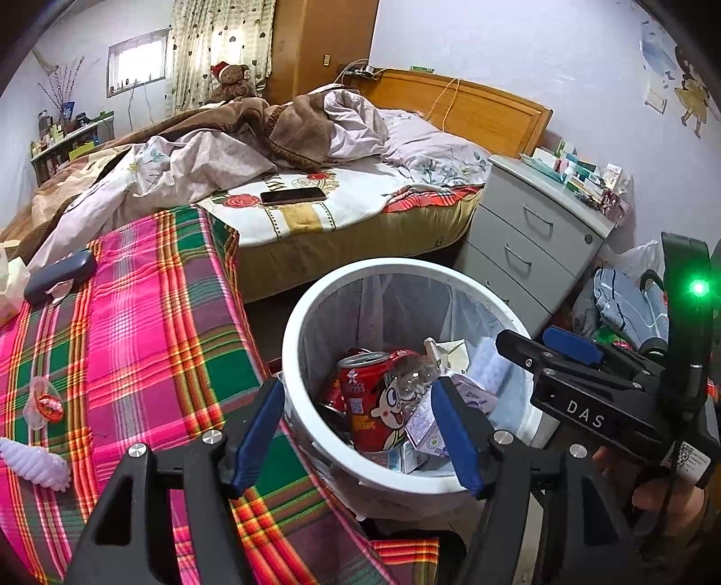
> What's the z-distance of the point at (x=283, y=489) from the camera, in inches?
Somewhere near 5.6 in.
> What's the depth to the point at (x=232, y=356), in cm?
It's roughly 20.1 cm from the lens.
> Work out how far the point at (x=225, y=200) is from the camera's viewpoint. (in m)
Somewhere near 0.588 m.
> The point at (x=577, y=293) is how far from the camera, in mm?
582 mm, roughly.
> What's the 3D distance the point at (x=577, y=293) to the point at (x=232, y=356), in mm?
Just about 800 mm.
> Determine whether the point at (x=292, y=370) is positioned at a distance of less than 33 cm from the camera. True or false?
true
